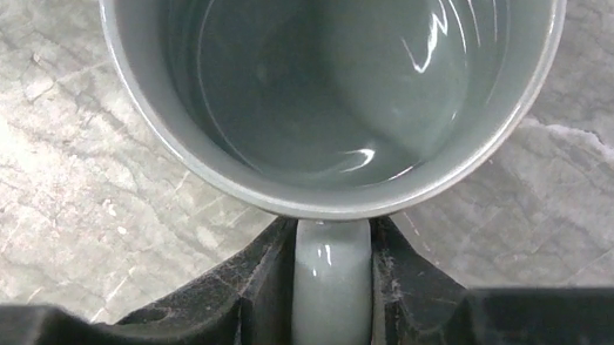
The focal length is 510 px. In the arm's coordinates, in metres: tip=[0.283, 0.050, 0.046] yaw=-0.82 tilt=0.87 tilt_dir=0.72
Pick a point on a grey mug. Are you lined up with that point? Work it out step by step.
Grey mug: at (332, 12)
Going straight down, the gripper lands at: (334, 225)
Gap right in the picture ~ -0.001 m
Gap up in the picture ~ 0.065 m
Picture right, in the arm's axes = (cos(yaw), sin(yaw)) = (cos(-0.82), sin(-0.82)) = (0.682, -0.731)
Picture up, in the arm's axes = (-sin(yaw), cos(yaw)) = (0.731, 0.682)
Move = gap right * picture right + gap up * picture up = -0.001 * (0.682, -0.731) + 0.065 * (0.731, 0.682) = (0.047, 0.045) m
New position = tip + move = (0.283, 0.050) + (0.047, 0.045) = (0.330, 0.095) m
Distance to move = sqrt(0.047**2 + 0.045**2) = 0.065 m
Lined up (within 0.02 m)? 0.065 >= 0.02, so no
